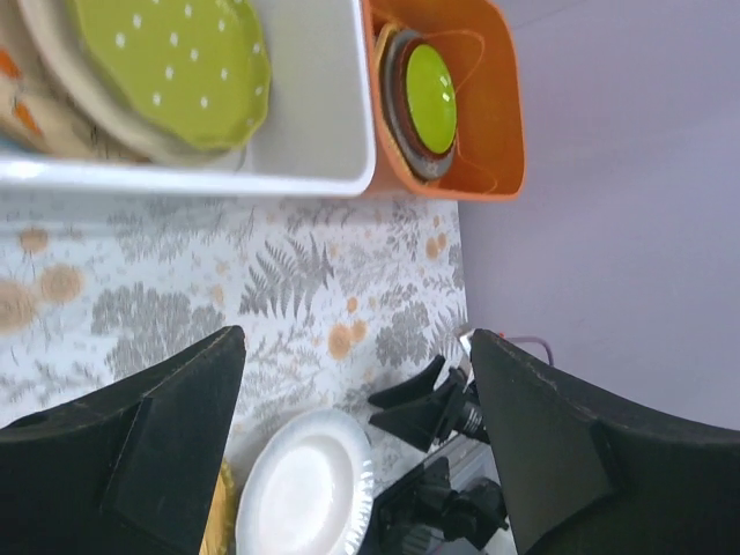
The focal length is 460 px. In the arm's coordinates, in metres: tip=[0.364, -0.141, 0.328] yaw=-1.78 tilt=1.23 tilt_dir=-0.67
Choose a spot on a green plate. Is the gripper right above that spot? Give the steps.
Green plate: at (186, 60)
Going straight down, the gripper lands at: (35, 335)
Gap right in the image ~ 0.063 m
Gap up in the image ~ 0.225 m
Image right, in the arm's axes = (cos(yaw), sin(yaw)) = (cos(-1.78), sin(-1.78)) = (-0.208, -0.978)
Image up, in the arm's axes = (-sin(yaw), cos(yaw)) = (0.978, -0.208)
Move = gap right * image right + gap up * image up = 0.063 * (-0.208, -0.978) + 0.225 * (0.978, -0.208) = (0.207, -0.108) m
Target = tip + move = (0.364, -0.141) + (0.207, -0.108) = (0.571, -0.249) m
Distance to move = sqrt(0.207**2 + (-0.108)**2) = 0.233 m
Lined up (within 0.02 m)? 0.233 >= 0.02, so no
